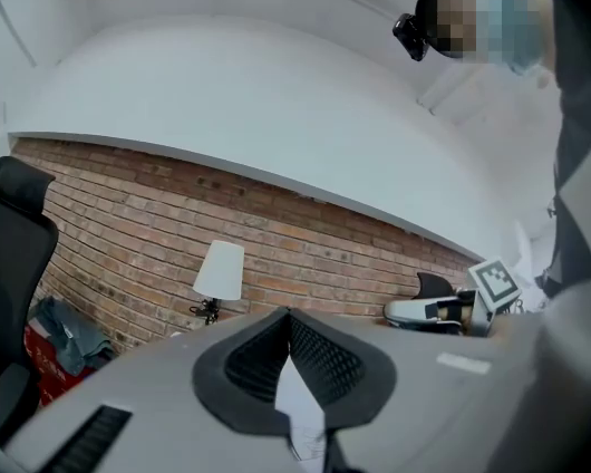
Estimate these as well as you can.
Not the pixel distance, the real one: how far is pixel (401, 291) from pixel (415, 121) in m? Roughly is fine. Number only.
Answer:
1.28
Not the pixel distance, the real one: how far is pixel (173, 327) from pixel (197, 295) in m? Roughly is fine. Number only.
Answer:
0.18
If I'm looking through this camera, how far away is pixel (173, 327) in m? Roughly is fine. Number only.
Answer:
0.54
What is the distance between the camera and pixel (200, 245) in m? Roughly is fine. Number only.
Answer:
0.63
